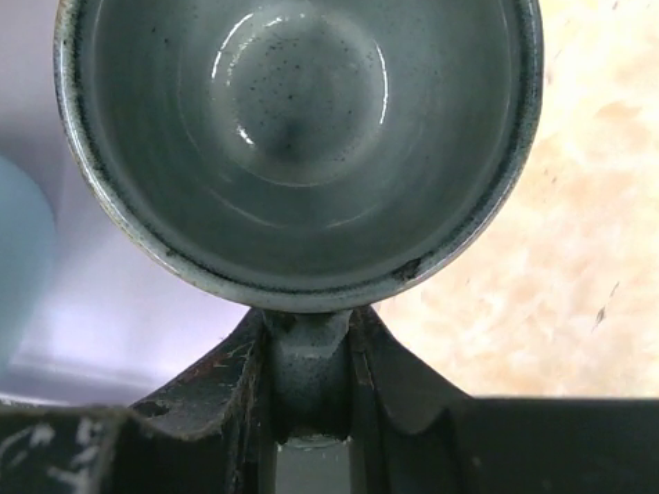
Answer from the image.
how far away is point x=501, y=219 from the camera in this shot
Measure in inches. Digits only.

9.5

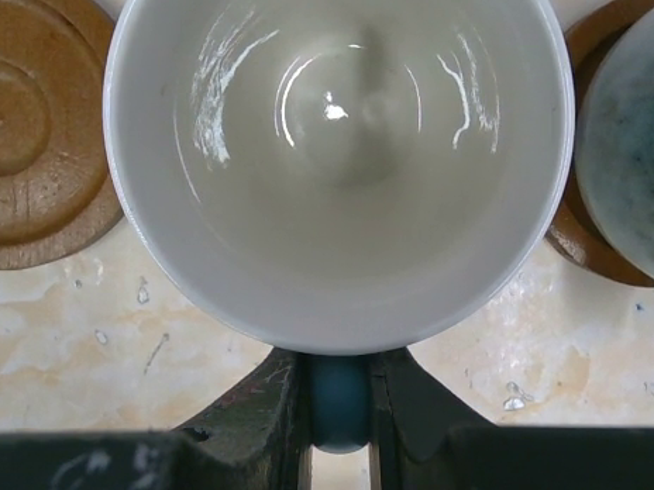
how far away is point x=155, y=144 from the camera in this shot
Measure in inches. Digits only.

4.1

